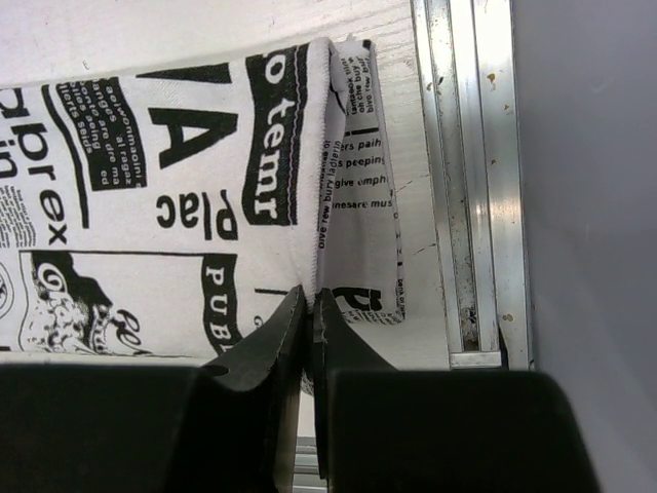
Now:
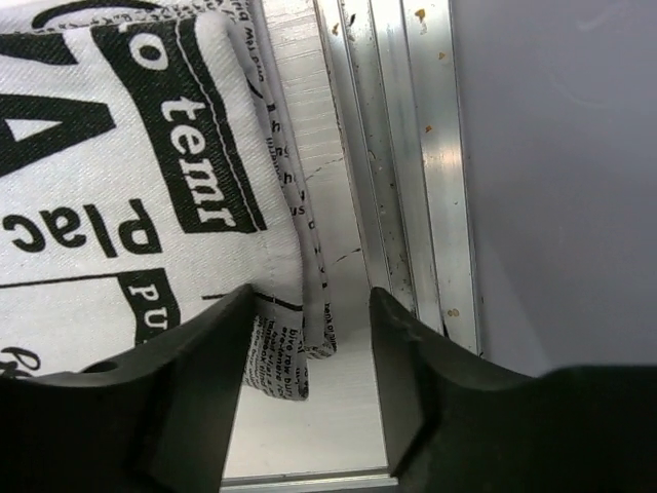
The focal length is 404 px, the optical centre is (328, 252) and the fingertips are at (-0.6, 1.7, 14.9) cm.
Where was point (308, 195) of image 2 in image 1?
[395, 194]
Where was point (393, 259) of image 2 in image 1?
[459, 261]
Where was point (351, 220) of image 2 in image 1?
[431, 221]
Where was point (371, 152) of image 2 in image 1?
[447, 175]
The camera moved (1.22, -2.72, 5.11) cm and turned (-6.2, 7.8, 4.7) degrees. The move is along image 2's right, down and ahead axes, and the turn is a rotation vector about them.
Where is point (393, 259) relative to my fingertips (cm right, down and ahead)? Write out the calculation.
In image 1: (459, 261)
Lens distortion: small
Without the rotation = (459, 261) rotated by (6.2, -7.8, -4.7) degrees = (399, 209)
Parallax in y = 209 - 259 = -50 px
Pixels from centre = 209 - 252 = -43 px
Depth = (focal length * move down - pixels from centre * move ahead) / parallax = (404 * (-2.72) - (-43) * 5.11) / (-50) = (-1098.88 - (-219.73)) / (-50) = -879.15 / (-50) = 17.6 cm
Right of the camera = (x - centre x) * depth / focal length = (393 - 328) * 17.6 / 404 = 2.8 cm
Down from the camera = (y - centre y) * depth / focal length = (259 - 252) * 17.6 / 404 = 0.3 cm
From the fingertips = (right, down, depth) - fingertips = (2.8, 0.3, 17.6) - (-0.6, 1.7, 14.9) = (3.4, -1.4, 2.7) cm
Between the fingers? no
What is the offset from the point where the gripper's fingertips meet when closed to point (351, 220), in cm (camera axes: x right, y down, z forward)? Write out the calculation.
In image 1: (431, 221)
Lens distortion: small
Without the rotation = (431, 221) rotated by (6.2, -7.8, -4.7) degrees = (371, 172)
Parallax in y = 172 - 220 = -48 px
Pixels from centre = 172 - 252 = -80 px
Depth = (focal length * move down - pixels from centre * move ahead) / parallax = (404 * (-2.72) - (-80) * 5.11) / (-48) = (-1098.88 - (-408.8)) / (-48) = -690.08 / (-48) = 14.4 cm
Right of the camera = (x - centre x) * depth / focal length = (351 - 328) * 14.4 / 404 = 0.8 cm
Down from the camera = (y - centre y) * depth / focal length = (220 - 252) * 14.4 / 404 = -1.1 cm
From the fingertips = (right, down, depth) - fingertips = (0.8, -1.1, 14.4) - (-0.6, 1.7, 14.9) = (1.4, -2.8, -0.5) cm
Between the fingers? no
